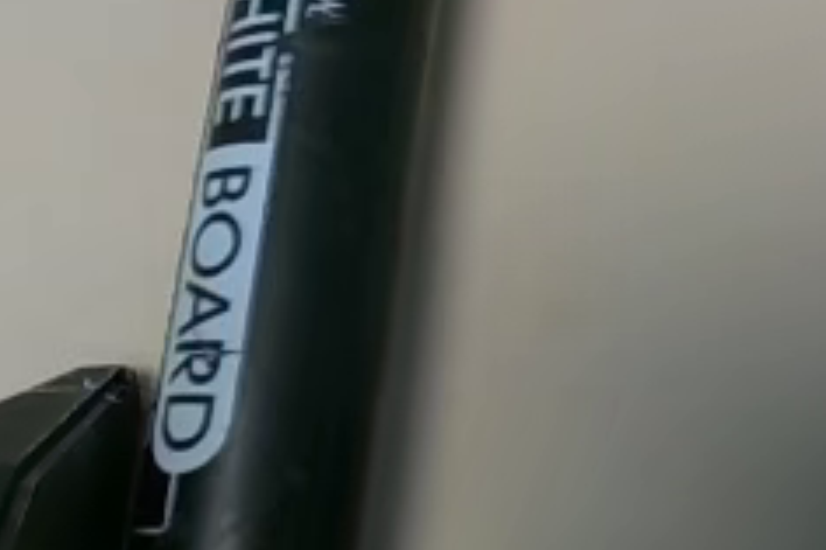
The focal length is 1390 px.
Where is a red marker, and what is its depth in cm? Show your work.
Position in the image: (288, 250)
Endpoints: (206, 134), (423, 169)
Size in the image = √((423 - 206)² + (169 - 134)²) = 220 px
Physical size ≈ 1.8 cm
Distance from the camera = focal length × physical size / size in the image = 1390 × 1.8 / 220 = 11.4 cm
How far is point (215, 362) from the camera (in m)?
0.104
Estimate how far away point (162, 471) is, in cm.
10.3
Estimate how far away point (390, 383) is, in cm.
11.9
